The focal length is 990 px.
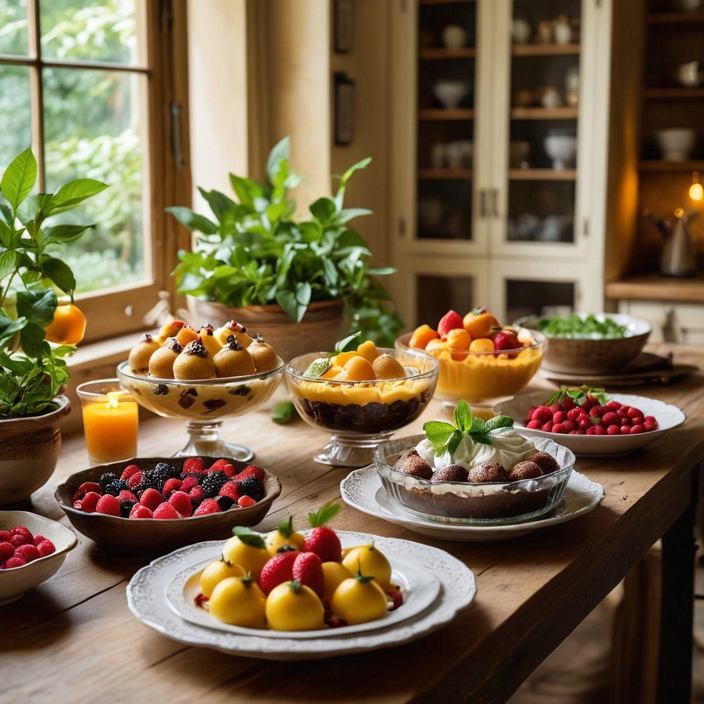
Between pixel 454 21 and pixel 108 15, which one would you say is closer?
pixel 108 15

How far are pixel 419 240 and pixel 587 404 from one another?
207 centimetres

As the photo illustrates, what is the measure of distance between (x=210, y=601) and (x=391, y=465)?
45 cm

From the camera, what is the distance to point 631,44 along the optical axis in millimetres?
3672

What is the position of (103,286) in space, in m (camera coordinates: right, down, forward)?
(-0.60, -0.16, 2.39)

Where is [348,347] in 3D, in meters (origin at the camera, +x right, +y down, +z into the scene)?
(-0.01, -0.01, 1.62)

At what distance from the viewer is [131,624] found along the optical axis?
1015 mm

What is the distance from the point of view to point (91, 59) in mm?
2309

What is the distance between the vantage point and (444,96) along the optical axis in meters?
3.57

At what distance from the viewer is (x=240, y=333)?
5.24ft

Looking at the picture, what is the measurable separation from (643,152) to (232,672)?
346cm

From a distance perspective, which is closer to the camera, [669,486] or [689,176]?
[669,486]

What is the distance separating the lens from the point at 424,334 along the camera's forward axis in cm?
185

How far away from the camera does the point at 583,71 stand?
3.43 m

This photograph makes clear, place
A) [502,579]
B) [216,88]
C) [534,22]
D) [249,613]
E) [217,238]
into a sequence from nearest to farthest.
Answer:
[249,613]
[502,579]
[217,238]
[216,88]
[534,22]

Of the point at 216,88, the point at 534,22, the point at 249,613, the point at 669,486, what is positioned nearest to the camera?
the point at 249,613

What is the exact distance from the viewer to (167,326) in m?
1.62

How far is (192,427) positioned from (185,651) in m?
0.67

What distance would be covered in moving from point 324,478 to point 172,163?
132cm

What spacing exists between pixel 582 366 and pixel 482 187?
1604mm

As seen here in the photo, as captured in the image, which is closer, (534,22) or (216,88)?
(216,88)

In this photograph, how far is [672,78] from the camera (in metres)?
3.83

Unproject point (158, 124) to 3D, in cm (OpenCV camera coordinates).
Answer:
(-50, -58, 252)
